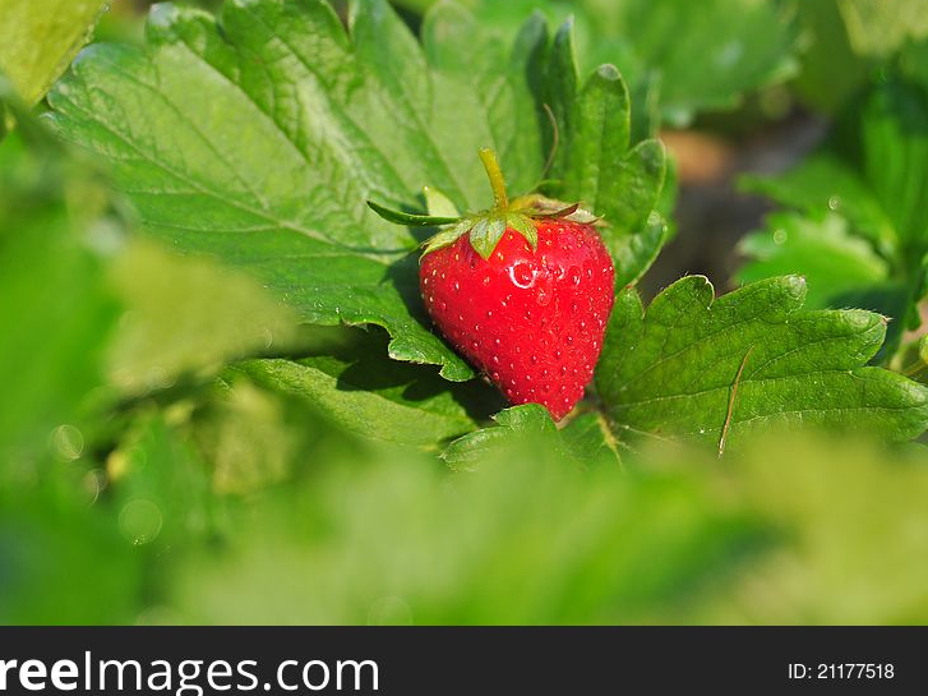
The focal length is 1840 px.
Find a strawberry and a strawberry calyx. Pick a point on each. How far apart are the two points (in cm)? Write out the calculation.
Strawberry: at (520, 293), depth ≈ 27.6 cm
Strawberry calyx: at (489, 219), depth ≈ 27.9 cm
Difference across the image ≈ 1.2 cm
Depth difference = 27.9 - 27.6 = 0.3 cm
Straight-line distance = √(difference across the image² + depth difference²) = √(1.2² + 0.3²) = 1.2 cm
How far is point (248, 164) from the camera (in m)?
0.300
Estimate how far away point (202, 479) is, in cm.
24.0
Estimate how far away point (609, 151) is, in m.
0.292
